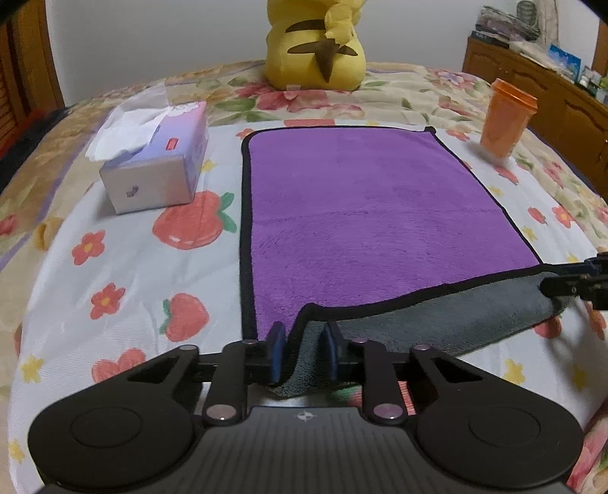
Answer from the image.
Which is the more distant of pixel [352, 216] and pixel [279, 132]?
=> Pixel [279, 132] is the more distant one.
Which is the more distant of pixel [317, 336] and pixel [370, 75]?
=> Pixel [370, 75] is the more distant one.
Which is the more distant of pixel [491, 127] and pixel [195, 222]?
=> Pixel [491, 127] is the more distant one.
How far does the camera sit from pixel [206, 224]?
=> About 23.0 centimetres from the camera.
What is the direct line distance between pixel [206, 224] and pixel [370, 75]?
=> They're about 70.4 centimetres apart.
how far apart pixel [317, 336] and pixel [279, 132]
=> approx 28.4 centimetres
